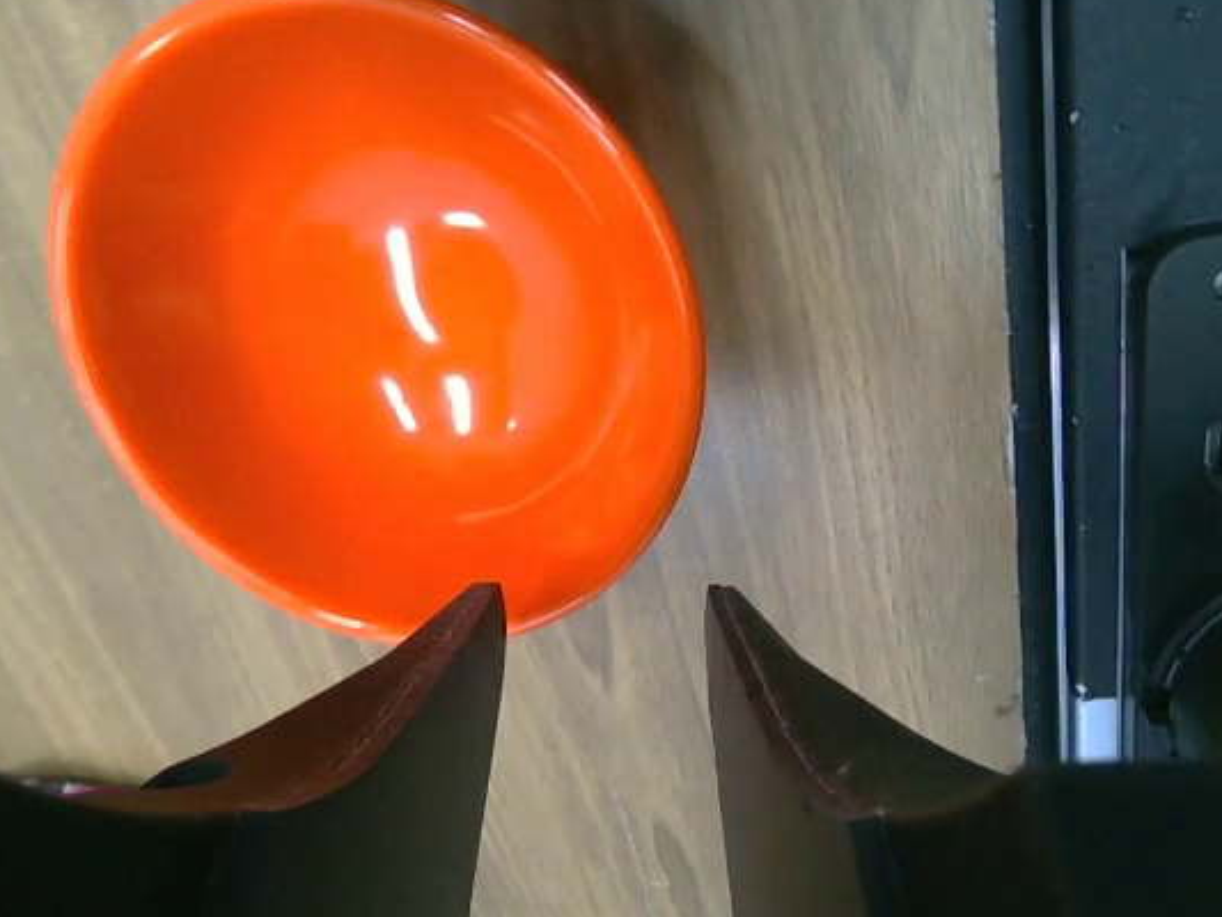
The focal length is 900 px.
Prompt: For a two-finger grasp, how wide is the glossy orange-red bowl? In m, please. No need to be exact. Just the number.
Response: 0.11

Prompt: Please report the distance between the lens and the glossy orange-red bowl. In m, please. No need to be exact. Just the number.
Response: 0.18

